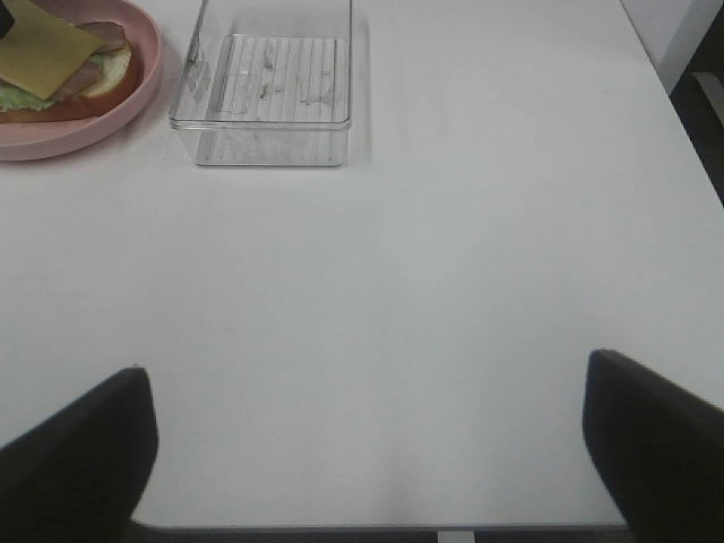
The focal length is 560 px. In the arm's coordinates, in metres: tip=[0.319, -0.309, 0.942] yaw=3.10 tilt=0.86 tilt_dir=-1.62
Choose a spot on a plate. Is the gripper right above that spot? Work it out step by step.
Plate: pixel (24, 140)
Where the gripper would land: (346, 498)
Gap right in the image ≈ -0.257 m
Gap up in the image ≈ 0.264 m
Image right, in the arm's axes = (cos(yaw), sin(yaw)) = (cos(3.10), sin(3.10)) = (-0.999, 0.042)
Image up, in the arm's axes = (-sin(yaw), cos(yaw)) = (-0.042, -0.999)
Move = gap right * image right + gap up * image up = -0.257 * (-0.999, 0.042) + 0.264 * (-0.042, -0.999) = (0.246, -0.275) m
New position = tip + move = (0.319, -0.309) + (0.246, -0.275) = (0.565, -0.584) m
Length of the move = sqrt(0.246^2 + (-0.275)^2) = 0.369 m
Lined up (within 0.02 m)? 0.369 >= 0.02, so no
